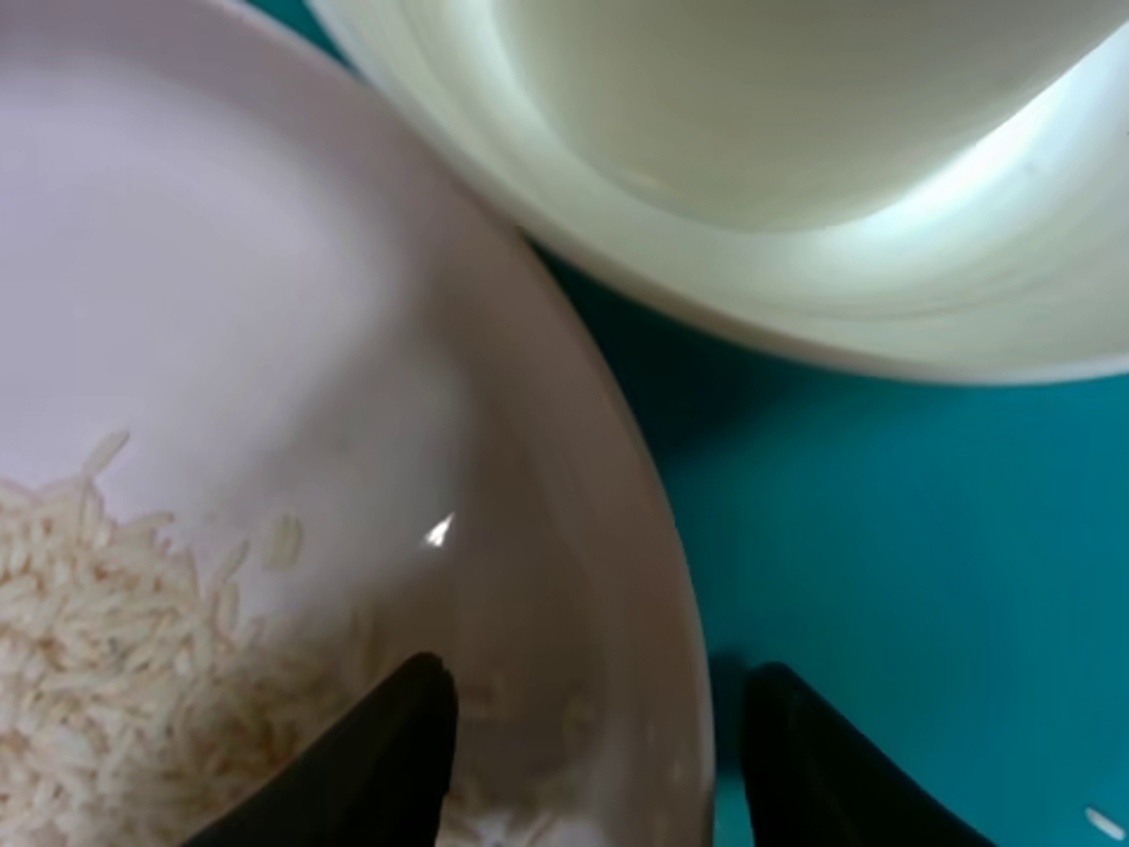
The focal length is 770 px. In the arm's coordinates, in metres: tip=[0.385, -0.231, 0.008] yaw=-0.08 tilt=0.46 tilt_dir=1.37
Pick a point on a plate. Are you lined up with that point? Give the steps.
Plate: at (172, 257)
Going straight down, the gripper lands at: (594, 692)
Offset right in the image ≈ -0.052 m
Offset up in the image ≈ 0.054 m
Image right, in the arm's axes = (cos(yaw), sin(yaw)) = (cos(-0.08), sin(-0.08)) = (0.997, -0.080)
Image up, in the arm's axes = (-sin(yaw), cos(yaw)) = (0.080, 0.997)
Move = offset right × image right + offset up × image up = -0.052 × (0.997, -0.080) + 0.054 × (0.080, 0.997) = (-0.048, 0.058) m
Goal = tip + move = (0.385, -0.231) + (-0.048, 0.058) = (0.337, -0.173) m
Length of the move = √((-0.048)² + 0.058²) = 0.075 m
Lined up (within 0.02 m)? 0.075 ≥ 0.02, so no
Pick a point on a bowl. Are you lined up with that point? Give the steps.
Bowl: at (1125, 234)
Going straight down, the gripper lands at: (594, 692)
Offset right in the image ≈ 0.059 m
Offset up in the image ≈ 0.056 m
Image right, in the arm's axes = (cos(yaw), sin(yaw)) = (cos(-0.08), sin(-0.08)) = (0.997, -0.080)
Image up, in the arm's axes = (-sin(yaw), cos(yaw)) = (0.080, 0.997)
Move = offset right × image right + offset up × image up = 0.059 × (0.997, -0.080) + 0.056 × (0.080, 0.997) = (0.063, 0.051) m
Goal = tip + move = (0.385, -0.231) + (0.063, 0.051) = (0.448, -0.180) m
Length of the move = √(0.063² + 0.051²) = 0.081 m
Lined up (within 0.02 m)? 0.081 ≥ 0.02, so no
